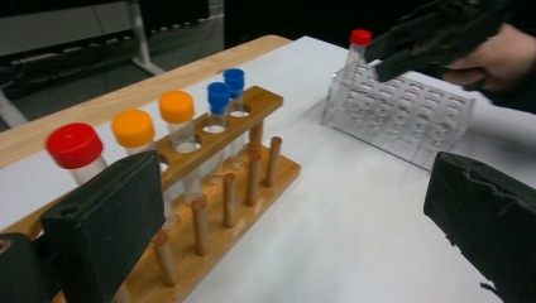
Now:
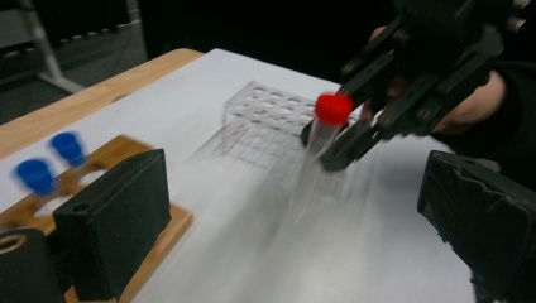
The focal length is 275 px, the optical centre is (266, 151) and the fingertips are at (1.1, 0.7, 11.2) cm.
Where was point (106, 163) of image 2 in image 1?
[248, 105]
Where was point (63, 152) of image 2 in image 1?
[233, 82]
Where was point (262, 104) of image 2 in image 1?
[367, 79]
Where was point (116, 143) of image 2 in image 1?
[253, 91]
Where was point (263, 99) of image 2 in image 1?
[367, 75]
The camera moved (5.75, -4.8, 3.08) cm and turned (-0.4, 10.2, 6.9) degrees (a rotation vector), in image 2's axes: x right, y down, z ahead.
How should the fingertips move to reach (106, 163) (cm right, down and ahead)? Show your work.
In image 1: (248, 105)
Lens distortion: small
With the camera's turn undone = (248, 105) rotated by (0.4, -10.2, -6.9) degrees = (192, 107)
Parallax in x = 192 - 106 = 86 px
Pixels from centre = 192 - 266 = -74 px
Depth = (focal length · move right - pixels from centre · move ahead) / parallax = (275 · 5.75 - (-74) · 3.08) / 86 = (1581.25 - (-227.92)) / 86 = 1809.17 / 86 = 21.0 cm
Right of the camera = (x - centre x) · depth / focal length = (106 - 266) · 21.0 / 275 = -12.2 cm
Down from the camera = (y - centre y) · depth / focal length = (163 - 151) · 21.0 / 275 = 0.9 cm
Offset = (right, down, depth) - fingertips = (-12.2, 0.9, 21.0) - (1.1, 0.7, 11.2) = (-13.3, 0.2, 9.8) cm
Between the fingers? no
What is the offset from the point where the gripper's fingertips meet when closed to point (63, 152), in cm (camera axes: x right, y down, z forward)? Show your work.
In image 1: (233, 82)
Lens distortion: small
With the camera's turn undone = (233, 82) rotated by (0.4, -10.2, -6.9) degrees = (173, 85)
Parallax in x = 173 - 63 = 110 px
Pixels from centre = 173 - 266 = -93 px
Depth = (focal length · move right - pixels from centre · move ahead) / parallax = (275 · 5.75 - (-93) · 3.08) / 110 = (1581.25 - (-286.44)) / 110 = 1867.69 / 110 = 17.0 cm
Right of the camera ≈ -12.7 cm
Down from the camera ≈ 0.1 cm
Offset = (right, down, depth) - fingertips = (-12.7, 0.1, 17.0) - (1.1, 0.7, 11.2) = (-13.8, -0.6, 5.8) cm
Between the fingers? no
